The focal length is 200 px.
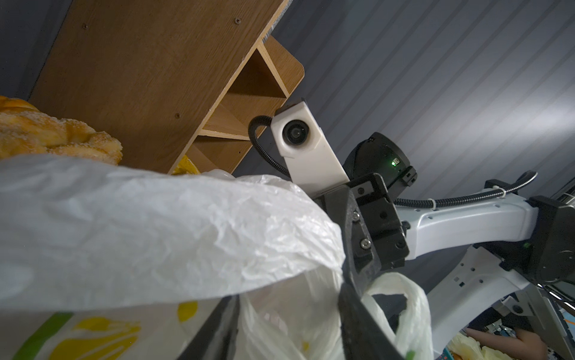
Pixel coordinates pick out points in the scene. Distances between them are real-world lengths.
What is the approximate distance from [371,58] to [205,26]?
0.489 metres

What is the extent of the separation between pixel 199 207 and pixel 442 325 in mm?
453

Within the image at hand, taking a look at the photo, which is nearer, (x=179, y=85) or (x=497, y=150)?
(x=179, y=85)

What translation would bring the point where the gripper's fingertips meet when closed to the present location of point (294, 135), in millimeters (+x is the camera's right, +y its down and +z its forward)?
(6, -84, 64)

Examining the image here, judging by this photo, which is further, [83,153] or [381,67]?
[381,67]

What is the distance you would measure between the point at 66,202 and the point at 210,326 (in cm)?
5.4

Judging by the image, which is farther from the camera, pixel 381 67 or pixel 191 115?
pixel 381 67

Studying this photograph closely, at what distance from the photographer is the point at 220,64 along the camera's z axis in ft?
0.945

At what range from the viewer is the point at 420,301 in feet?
0.381

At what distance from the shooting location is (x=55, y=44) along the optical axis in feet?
1.049

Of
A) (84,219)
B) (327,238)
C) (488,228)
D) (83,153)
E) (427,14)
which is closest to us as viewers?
(84,219)

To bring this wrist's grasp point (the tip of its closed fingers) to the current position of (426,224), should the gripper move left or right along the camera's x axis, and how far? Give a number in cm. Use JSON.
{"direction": "right", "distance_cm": 18.2}

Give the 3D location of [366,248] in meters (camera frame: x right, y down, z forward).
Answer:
(0.059, 0.048, 0.151)

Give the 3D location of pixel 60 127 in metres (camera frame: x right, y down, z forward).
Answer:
(-0.293, -0.063, 0.259)

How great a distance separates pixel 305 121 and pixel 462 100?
0.665 metres

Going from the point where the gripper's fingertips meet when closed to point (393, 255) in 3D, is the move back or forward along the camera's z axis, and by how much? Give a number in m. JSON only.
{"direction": "forward", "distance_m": 0.069}

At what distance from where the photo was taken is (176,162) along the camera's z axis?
322 millimetres

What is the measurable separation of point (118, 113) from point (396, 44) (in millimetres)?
684

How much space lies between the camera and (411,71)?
1.901 ft

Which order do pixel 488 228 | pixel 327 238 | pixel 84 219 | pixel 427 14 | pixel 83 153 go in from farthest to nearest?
pixel 427 14
pixel 488 228
pixel 83 153
pixel 327 238
pixel 84 219

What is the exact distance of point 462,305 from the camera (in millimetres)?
325

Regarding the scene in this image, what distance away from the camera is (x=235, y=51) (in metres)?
0.283

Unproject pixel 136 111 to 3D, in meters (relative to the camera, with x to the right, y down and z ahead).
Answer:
(-0.238, -0.102, 0.316)

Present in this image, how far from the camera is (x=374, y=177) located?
0.173m

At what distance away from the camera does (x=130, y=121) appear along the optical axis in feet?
1.052

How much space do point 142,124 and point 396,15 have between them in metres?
0.682

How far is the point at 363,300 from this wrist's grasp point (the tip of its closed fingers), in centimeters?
5.1
